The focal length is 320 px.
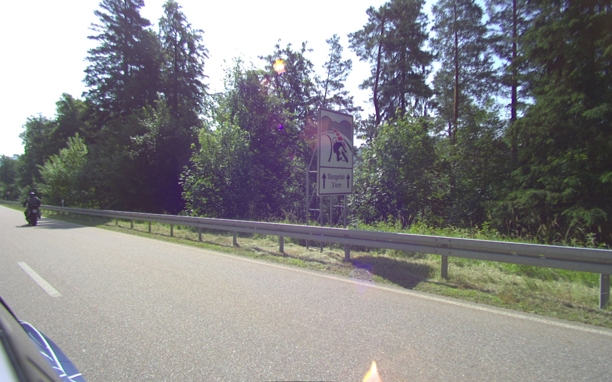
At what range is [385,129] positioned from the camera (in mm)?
14941

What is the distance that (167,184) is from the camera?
24.6 metres

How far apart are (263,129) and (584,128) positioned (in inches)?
592

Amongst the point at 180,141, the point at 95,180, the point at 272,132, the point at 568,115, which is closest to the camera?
the point at 568,115

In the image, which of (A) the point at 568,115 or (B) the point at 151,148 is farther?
(B) the point at 151,148

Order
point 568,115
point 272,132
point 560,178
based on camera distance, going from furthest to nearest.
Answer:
point 272,132, point 560,178, point 568,115

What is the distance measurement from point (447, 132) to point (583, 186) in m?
25.6

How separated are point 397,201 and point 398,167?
1556 millimetres

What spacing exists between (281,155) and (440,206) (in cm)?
1172

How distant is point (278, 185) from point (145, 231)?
820 centimetres

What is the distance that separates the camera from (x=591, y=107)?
11.0 m

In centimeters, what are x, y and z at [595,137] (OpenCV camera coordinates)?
(1054, -182, 1139)

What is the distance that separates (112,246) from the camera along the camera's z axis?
9527 millimetres

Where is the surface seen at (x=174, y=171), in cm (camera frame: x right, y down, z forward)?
(-980, -139, 2452)

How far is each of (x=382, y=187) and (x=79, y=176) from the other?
1051 inches

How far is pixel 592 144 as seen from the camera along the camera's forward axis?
11123 mm

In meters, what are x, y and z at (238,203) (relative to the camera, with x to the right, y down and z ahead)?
(-3.21, 0.70, 16.25)

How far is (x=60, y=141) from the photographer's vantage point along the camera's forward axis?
67118mm

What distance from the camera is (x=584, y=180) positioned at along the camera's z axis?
10485 mm

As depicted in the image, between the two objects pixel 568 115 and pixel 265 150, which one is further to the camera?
pixel 265 150

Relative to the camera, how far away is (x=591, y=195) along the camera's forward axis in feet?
35.6

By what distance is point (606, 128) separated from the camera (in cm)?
1117

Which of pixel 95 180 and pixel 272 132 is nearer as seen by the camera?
pixel 272 132
